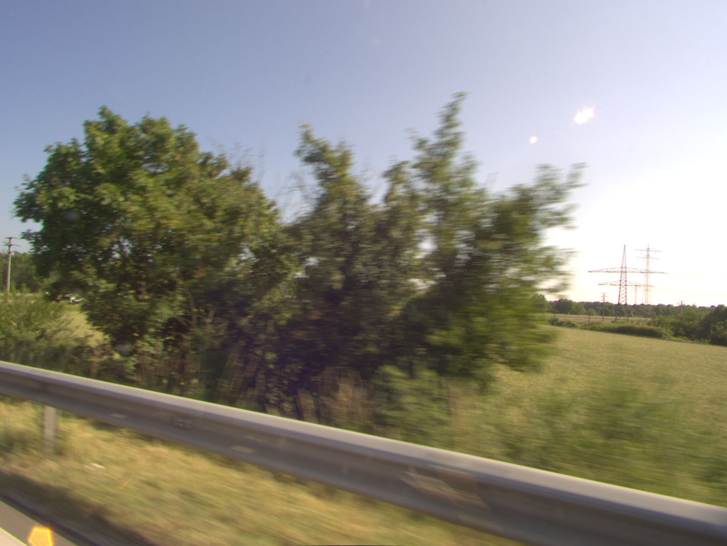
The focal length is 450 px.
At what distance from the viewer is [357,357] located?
757 centimetres

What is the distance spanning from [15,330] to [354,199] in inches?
536

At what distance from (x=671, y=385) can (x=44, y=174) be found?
37.7m

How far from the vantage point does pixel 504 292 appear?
255 inches

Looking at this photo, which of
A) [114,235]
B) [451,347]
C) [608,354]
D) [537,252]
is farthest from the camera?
[608,354]

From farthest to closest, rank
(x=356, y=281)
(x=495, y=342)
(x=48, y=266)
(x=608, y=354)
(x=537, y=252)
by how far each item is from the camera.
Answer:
(x=608, y=354) → (x=48, y=266) → (x=356, y=281) → (x=537, y=252) → (x=495, y=342)

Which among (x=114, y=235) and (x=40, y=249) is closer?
(x=114, y=235)

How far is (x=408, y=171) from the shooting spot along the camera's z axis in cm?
654

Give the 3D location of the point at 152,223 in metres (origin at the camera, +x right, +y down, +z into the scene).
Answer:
(-3.72, -0.84, 7.78)

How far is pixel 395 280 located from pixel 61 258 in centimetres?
873

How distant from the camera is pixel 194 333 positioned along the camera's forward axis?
36.8ft

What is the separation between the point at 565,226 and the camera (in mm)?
6439

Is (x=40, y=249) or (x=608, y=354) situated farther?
(x=608, y=354)

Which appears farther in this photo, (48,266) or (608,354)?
(608,354)

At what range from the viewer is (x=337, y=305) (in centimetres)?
808

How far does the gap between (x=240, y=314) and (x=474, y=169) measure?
17.4 feet

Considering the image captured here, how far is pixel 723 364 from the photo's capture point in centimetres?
4341

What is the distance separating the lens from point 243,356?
924 centimetres

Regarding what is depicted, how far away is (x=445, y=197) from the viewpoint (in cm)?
633

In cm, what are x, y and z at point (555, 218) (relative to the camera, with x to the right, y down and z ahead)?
(267, -73, 634)

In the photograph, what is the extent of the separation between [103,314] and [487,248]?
26.1 ft

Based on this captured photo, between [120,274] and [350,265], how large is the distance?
245 inches

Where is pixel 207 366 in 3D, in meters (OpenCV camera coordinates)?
(-2.77, 1.60, 7.84)
